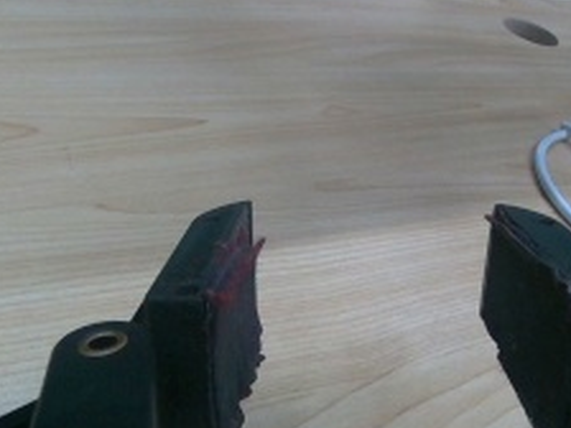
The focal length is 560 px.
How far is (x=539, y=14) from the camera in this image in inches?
19.84

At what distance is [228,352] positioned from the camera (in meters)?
0.082

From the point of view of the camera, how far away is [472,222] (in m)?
0.249

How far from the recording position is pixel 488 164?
28.9 centimetres

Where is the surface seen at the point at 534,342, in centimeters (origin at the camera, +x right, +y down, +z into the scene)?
(3.9, 2.0, 8.4)

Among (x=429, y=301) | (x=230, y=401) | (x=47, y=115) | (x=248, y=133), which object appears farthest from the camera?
(x=248, y=133)

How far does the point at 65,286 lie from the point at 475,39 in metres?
0.359

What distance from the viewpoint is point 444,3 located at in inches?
18.32

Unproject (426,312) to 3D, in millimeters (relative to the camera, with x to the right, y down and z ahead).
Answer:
(53, 37, 202)

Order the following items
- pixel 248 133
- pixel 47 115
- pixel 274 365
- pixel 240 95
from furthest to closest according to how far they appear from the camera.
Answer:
1. pixel 240 95
2. pixel 248 133
3. pixel 47 115
4. pixel 274 365

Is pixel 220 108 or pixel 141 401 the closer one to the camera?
pixel 141 401

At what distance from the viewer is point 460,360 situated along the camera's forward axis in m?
0.188

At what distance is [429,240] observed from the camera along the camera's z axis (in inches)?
9.14

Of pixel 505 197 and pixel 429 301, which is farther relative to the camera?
pixel 505 197

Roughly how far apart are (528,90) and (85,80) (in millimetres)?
280

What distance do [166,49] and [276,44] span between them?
2.71 inches

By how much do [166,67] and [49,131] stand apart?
0.261 ft

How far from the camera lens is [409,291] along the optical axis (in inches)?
8.20

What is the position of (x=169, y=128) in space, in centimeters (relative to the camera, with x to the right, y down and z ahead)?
(-5.2, -3.8, 25.5)

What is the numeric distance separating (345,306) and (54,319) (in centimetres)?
9.5

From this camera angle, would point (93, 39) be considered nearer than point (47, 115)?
No

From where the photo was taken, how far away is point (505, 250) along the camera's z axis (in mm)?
93

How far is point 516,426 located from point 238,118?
181 millimetres
